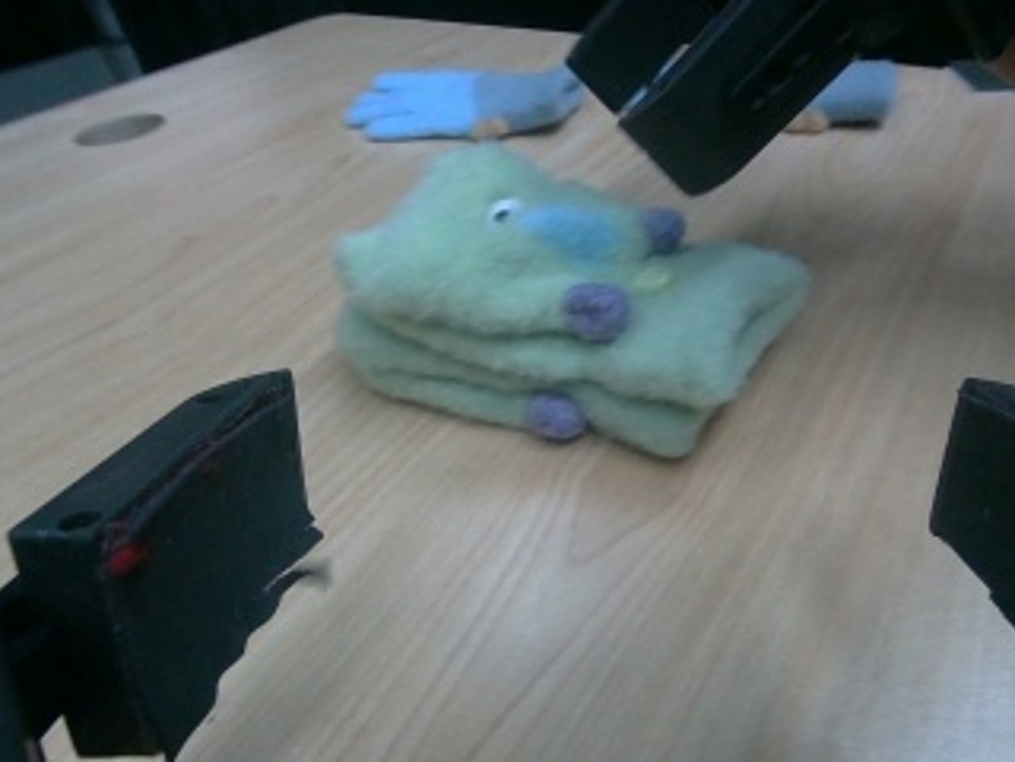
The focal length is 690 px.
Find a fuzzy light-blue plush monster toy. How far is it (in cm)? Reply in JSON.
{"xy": [543, 319], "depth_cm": 16.5}
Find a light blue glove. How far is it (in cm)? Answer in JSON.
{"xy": [445, 103], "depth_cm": 35.8}
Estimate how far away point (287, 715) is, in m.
0.13
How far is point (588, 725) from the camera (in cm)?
12.6
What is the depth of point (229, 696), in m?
0.14
